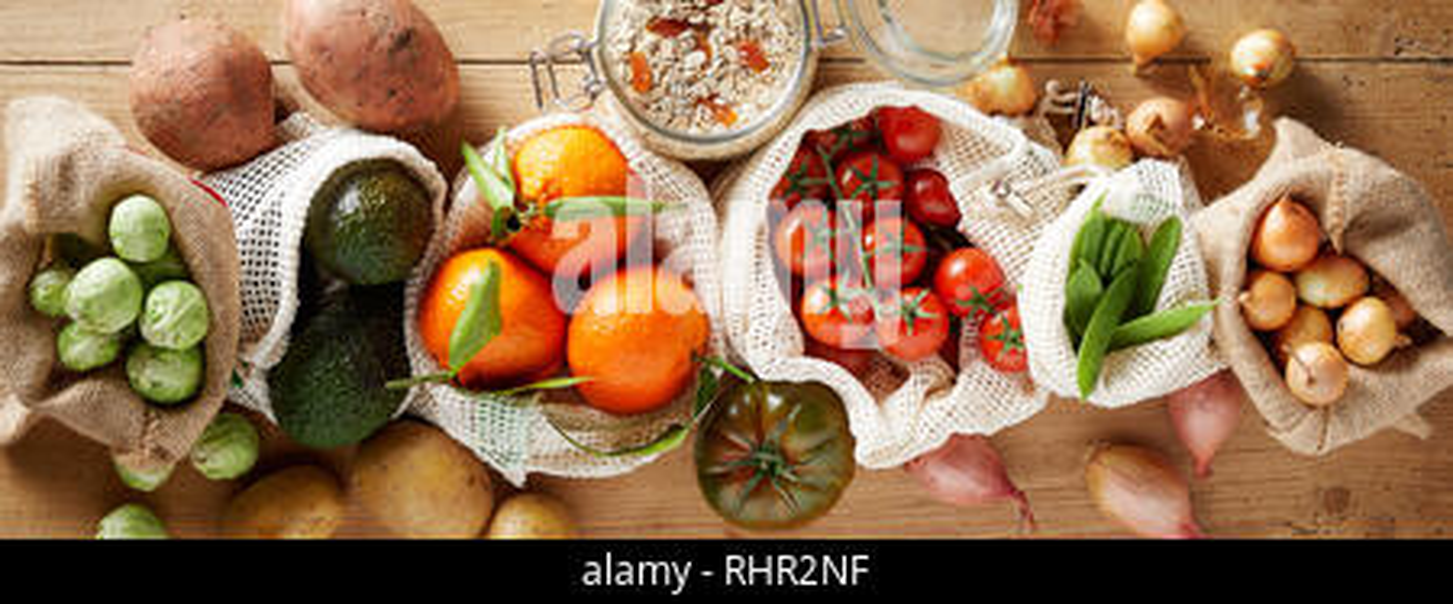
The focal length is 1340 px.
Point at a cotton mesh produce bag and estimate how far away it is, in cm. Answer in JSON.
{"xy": [986, 224], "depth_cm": 71.1}
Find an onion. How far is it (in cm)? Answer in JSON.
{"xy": [1141, 492], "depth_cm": 76.1}
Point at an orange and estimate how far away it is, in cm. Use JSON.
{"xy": [637, 340], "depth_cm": 66.2}
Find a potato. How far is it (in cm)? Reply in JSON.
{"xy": [205, 95], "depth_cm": 64.9}
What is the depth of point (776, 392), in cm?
72.3
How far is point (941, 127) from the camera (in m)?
0.720
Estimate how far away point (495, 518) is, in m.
0.745
